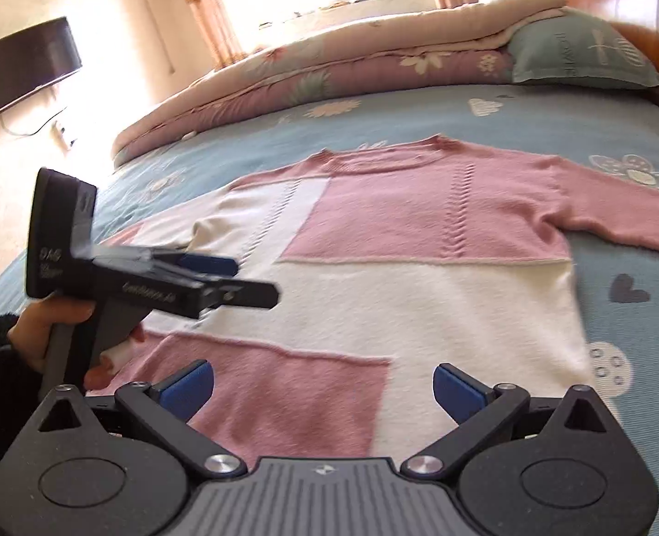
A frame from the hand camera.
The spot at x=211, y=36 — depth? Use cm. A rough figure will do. 221 cm
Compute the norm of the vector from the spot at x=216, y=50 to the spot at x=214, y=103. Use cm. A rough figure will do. 174 cm
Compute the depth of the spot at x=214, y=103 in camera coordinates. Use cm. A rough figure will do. 109 cm
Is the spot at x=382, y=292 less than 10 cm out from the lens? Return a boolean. False
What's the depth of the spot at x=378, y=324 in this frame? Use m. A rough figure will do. 0.26 m
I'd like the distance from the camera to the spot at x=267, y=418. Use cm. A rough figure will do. 22 cm
